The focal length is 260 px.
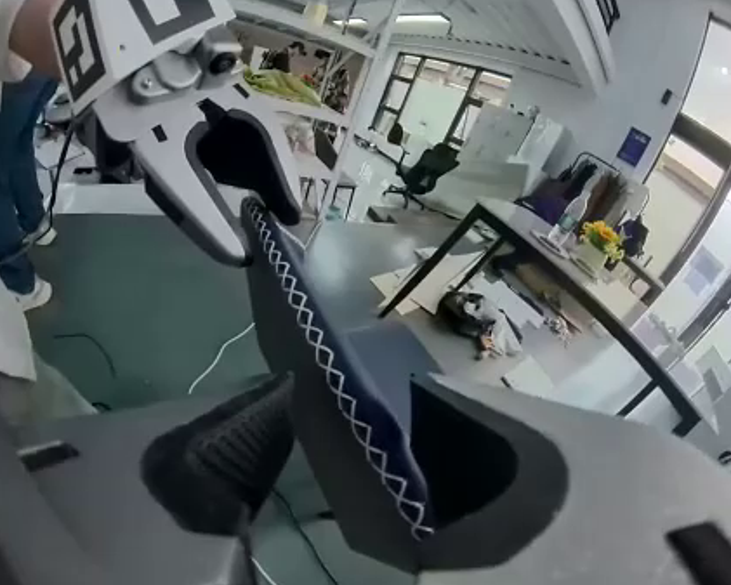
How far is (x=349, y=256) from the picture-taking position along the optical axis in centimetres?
167.4

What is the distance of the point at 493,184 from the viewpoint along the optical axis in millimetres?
3244

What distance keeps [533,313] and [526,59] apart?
3.94 metres

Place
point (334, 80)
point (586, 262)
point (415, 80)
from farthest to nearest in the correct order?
point (415, 80) > point (334, 80) > point (586, 262)

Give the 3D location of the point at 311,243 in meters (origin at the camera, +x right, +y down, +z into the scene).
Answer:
(-0.341, -0.304, 1.612)

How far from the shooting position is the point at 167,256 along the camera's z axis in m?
1.05

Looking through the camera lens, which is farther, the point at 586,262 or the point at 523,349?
the point at 523,349

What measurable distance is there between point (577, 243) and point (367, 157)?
16.403 feet

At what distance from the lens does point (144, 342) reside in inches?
30.63

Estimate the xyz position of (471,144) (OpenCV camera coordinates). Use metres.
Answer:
(1.705, -2.250, 3.560)

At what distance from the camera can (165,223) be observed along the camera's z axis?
1.18 m

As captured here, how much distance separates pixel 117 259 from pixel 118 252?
0.168 feet

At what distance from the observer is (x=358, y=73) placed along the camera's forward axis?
138.6 cm

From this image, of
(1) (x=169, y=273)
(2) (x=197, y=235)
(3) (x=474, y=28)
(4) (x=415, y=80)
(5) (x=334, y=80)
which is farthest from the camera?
(4) (x=415, y=80)

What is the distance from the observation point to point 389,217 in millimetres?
2772

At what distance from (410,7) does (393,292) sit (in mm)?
4405

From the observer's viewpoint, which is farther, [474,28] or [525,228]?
[474,28]

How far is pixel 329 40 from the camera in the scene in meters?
0.99

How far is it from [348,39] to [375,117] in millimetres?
5534

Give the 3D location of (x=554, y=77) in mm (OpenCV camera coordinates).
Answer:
(2872, -2985, 2593)

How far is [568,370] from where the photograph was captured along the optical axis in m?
1.66

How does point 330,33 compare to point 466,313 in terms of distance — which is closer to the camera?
point 330,33

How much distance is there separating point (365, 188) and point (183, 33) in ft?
12.44
